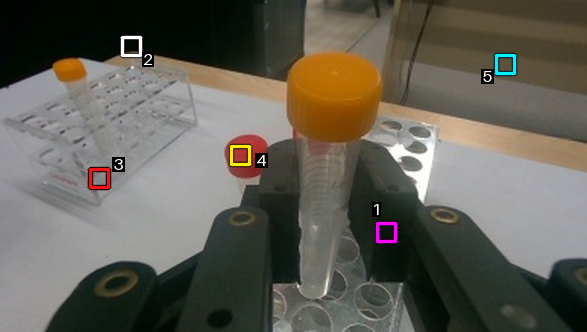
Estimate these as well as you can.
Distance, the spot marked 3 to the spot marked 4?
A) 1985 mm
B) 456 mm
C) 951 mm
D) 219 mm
D
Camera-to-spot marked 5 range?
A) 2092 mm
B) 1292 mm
B
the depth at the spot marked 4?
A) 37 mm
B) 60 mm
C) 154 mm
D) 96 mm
C
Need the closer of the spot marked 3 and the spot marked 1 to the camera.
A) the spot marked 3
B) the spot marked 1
B
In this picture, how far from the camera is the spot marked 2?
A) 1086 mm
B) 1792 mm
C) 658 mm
A
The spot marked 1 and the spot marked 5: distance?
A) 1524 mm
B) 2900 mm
A
